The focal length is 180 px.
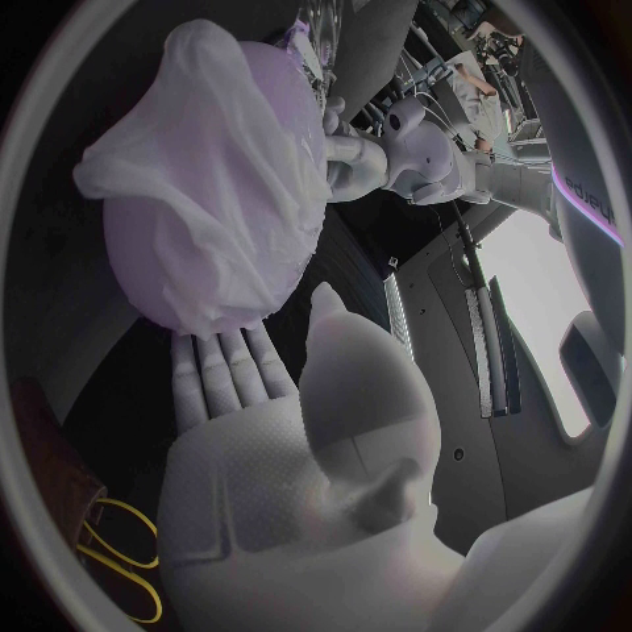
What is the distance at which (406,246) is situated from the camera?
2.615m

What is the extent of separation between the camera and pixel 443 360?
1.381 meters

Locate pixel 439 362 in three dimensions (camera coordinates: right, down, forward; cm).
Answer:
(120.7, 35.8, 140.6)

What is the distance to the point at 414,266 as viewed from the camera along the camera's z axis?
8.141ft

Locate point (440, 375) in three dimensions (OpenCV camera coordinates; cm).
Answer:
(116.7, 43.8, 132.7)

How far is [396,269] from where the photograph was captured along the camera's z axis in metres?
2.826

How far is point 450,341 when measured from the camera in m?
1.395

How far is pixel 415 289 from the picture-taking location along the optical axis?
2222 millimetres

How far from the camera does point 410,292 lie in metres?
2.272

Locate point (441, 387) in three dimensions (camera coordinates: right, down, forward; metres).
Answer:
(1.134, 0.504, 1.255)

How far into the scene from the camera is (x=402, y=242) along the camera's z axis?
8.550 ft

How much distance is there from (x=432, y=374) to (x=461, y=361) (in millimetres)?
291

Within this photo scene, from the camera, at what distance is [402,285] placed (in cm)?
251.6
